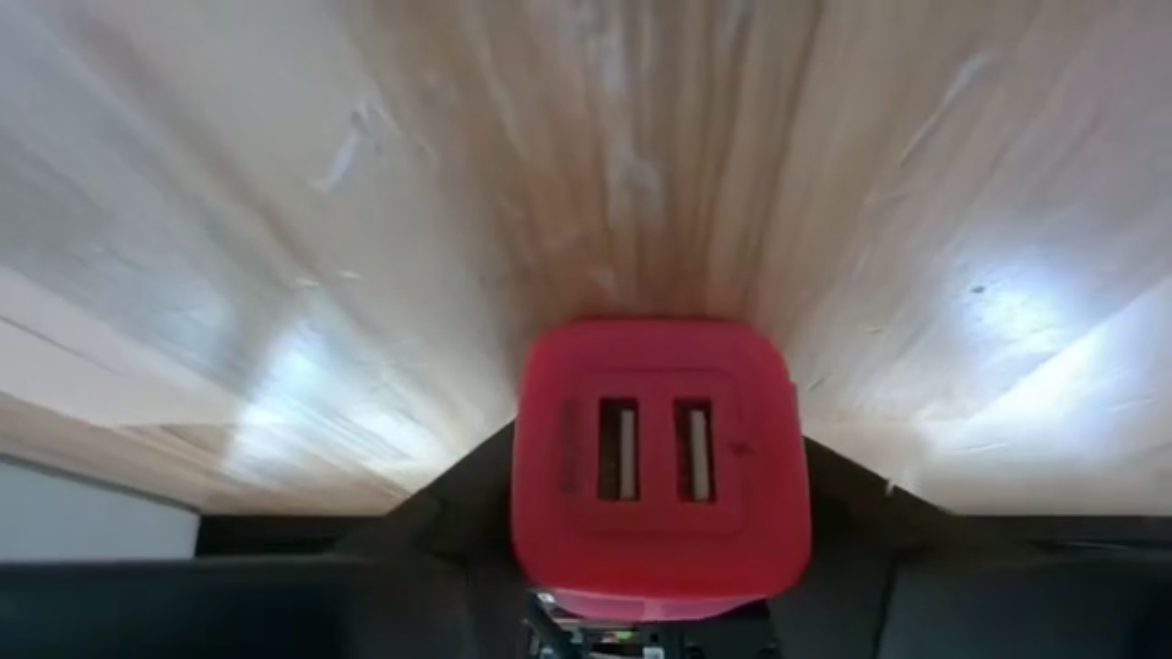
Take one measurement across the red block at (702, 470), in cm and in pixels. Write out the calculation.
True size ≈ 3.3 cm
Endpoints: (513, 470), (806, 470)
Size in pixels = 806 - 513 = 293 px
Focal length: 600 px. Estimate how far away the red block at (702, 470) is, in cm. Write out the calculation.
Depth = focal length * true size / size in pixels = 600 * 3.3 / 293 = 6.8 cm
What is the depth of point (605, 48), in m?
0.040
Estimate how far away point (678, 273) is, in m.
0.064
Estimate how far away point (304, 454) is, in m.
0.135
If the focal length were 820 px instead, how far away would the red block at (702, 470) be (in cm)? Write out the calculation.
Depth = focal length * true size / size in pixels = 820 * 3.3 / 293 = 9.2 cm
